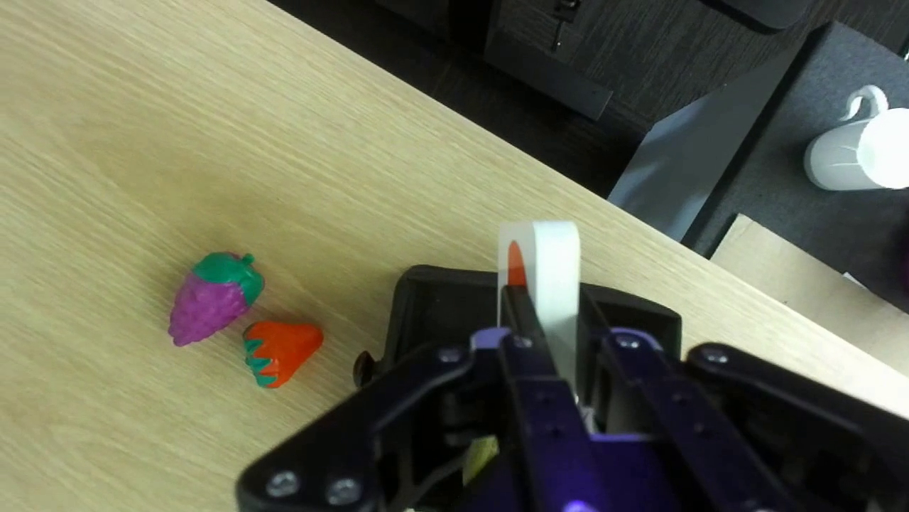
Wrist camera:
<question>Is the width of the purple toy fruit above 100 millimetres?
[A] No
[B] Yes</question>
<answer>A</answer>
<question>What depth does the camera see the purple toy fruit at?
[A] 325 millimetres
[B] 183 millimetres</question>
<answer>A</answer>
<question>The length of the purple toy fruit is what?
[A] 37 millimetres
[B] 69 millimetres
[C] 20 millimetres
[D] 11 millimetres</question>
<answer>B</answer>
